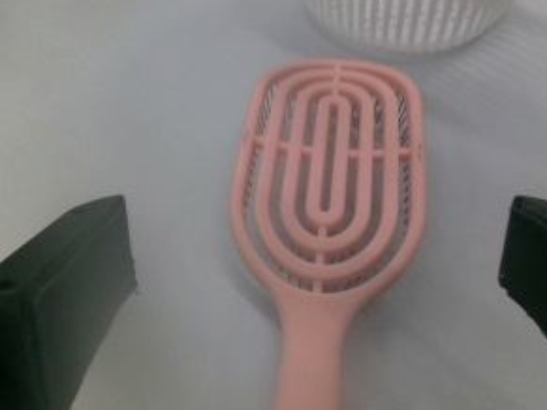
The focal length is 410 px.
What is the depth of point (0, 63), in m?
0.280
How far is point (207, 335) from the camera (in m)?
0.167
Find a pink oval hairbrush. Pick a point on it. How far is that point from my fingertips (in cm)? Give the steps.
Where the fingertips would meet: at (309, 207), depth ≈ 11.2 cm
Pink oval hairbrush: at (329, 185), depth ≈ 16.3 cm
Ahead = object depth − fingertip depth = 16.3 − 11.2 = 5.1 cm
Right of the fingertips ≈ 1.2 cm
Down from the fingertips ≈ -0.6 cm
Total distance = √(ahead² + right² + down²) = √(5.1² + 1.2² + (-0.6)²) = 5.3 cm
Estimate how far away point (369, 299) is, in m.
0.140
